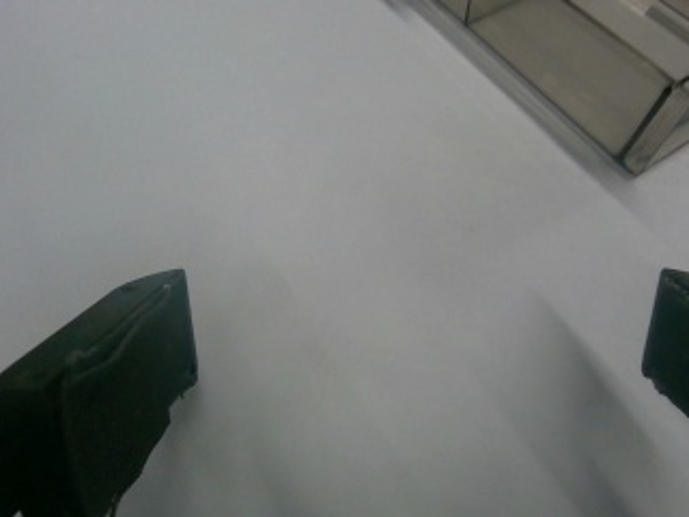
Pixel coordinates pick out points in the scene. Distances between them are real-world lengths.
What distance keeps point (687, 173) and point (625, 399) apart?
74mm

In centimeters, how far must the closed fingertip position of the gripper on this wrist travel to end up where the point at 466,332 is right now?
2.1

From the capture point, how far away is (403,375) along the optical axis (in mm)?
116

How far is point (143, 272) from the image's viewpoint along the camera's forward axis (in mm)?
131

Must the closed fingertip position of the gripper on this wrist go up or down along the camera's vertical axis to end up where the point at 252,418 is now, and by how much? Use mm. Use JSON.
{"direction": "down", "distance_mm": 32}

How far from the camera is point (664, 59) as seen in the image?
153mm

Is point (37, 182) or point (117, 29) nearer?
point (37, 182)

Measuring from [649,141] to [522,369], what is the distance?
0.253 ft

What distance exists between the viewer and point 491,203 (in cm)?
13.4

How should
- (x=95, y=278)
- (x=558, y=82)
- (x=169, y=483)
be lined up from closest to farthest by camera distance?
1. (x=169, y=483)
2. (x=95, y=278)
3. (x=558, y=82)

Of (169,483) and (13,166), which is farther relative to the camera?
(13,166)

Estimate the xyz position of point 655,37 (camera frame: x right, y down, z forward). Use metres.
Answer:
(0.111, -0.079, 0.158)

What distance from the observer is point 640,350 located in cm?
11.4

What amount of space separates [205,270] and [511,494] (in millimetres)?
95

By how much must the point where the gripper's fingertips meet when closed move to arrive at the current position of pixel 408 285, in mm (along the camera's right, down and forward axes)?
(0, 1, 13)

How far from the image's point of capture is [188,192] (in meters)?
0.140

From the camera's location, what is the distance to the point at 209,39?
16.6 centimetres

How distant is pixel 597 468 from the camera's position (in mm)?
106

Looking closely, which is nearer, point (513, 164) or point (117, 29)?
point (513, 164)

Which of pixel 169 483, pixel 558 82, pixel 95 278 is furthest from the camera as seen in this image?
pixel 558 82

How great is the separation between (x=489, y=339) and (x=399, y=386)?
26mm

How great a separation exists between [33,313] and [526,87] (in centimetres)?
16.0

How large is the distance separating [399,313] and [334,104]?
72mm

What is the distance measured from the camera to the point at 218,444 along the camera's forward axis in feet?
0.361

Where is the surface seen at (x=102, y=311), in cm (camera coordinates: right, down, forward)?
(-3.6, 0.8, 7.3)

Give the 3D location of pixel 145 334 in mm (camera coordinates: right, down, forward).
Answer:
(-30, 12, 74)

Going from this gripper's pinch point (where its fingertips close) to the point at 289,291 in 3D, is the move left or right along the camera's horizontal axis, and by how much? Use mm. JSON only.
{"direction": "left", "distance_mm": 31}
